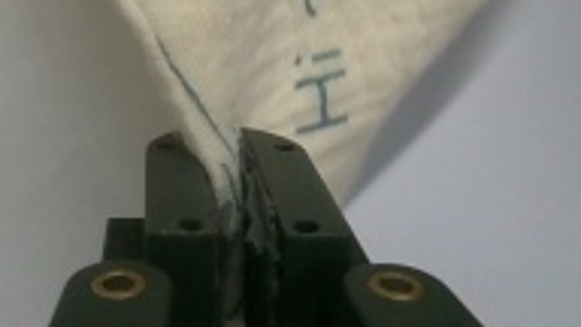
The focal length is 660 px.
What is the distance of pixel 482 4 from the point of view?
0.187 m

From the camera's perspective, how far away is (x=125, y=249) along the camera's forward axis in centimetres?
8.4

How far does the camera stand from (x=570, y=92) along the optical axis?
18.1cm

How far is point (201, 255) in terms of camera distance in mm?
81

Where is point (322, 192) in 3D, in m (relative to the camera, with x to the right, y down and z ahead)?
(0.004, 0.004, 0.091)

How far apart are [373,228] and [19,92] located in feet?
0.253

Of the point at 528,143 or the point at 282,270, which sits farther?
the point at 528,143

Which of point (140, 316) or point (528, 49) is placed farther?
point (528, 49)

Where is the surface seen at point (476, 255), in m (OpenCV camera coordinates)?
(0.038, 0.019, 0.144)

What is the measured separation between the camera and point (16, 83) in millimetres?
128

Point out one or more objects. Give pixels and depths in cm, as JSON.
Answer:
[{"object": "cloth", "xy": [322, 4], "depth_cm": 14.7}]

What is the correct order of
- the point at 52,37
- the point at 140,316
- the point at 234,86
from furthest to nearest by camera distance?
the point at 52,37
the point at 234,86
the point at 140,316

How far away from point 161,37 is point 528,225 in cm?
9.4

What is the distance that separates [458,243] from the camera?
144 mm

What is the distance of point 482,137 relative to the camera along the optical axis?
0.162 meters

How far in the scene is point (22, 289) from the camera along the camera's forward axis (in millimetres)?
107

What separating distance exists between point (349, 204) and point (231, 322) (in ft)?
0.153
